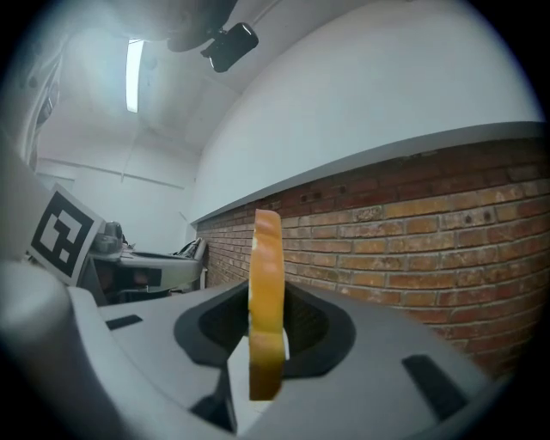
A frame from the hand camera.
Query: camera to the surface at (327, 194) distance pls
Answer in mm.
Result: 544mm
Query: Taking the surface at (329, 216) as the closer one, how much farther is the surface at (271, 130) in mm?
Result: 155mm
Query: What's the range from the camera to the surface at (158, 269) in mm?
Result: 106mm
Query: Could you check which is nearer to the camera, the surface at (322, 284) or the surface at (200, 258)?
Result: The surface at (322, 284)
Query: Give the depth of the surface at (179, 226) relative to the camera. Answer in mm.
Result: 2071mm
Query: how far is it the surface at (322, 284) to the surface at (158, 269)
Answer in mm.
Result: 556mm
